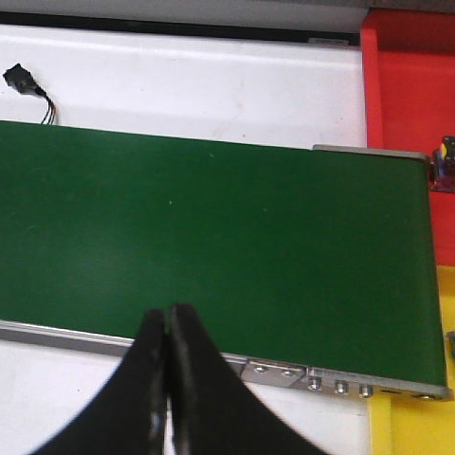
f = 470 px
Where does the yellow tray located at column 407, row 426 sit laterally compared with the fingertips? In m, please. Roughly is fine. That's 0.16 meters right.
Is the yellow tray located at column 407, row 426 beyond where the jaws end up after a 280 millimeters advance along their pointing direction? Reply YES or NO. NO
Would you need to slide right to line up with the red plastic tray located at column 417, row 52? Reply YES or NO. YES
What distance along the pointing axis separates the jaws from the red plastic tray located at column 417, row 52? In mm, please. That'd be 379 millimeters.
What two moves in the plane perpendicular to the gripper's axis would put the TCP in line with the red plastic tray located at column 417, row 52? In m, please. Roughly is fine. You'd move 0.23 meters right and 0.06 meters up.
